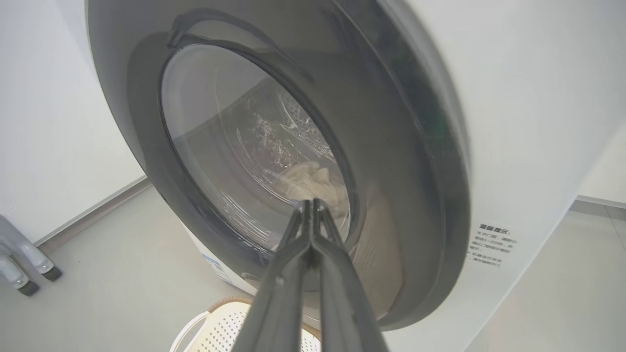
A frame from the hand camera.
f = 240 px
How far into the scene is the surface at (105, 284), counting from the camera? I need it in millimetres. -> The depth is 702 millimetres.
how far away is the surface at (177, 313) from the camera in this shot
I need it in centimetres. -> The surface at (177, 313) sits about 62.1 centimetres away.
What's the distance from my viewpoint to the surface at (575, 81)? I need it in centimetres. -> It's about 11.3 centimetres away.
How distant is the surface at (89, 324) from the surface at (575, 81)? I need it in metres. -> About 0.967 metres.
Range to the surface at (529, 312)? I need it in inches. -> Maybe 22.0 inches.
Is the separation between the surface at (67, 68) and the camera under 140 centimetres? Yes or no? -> Yes
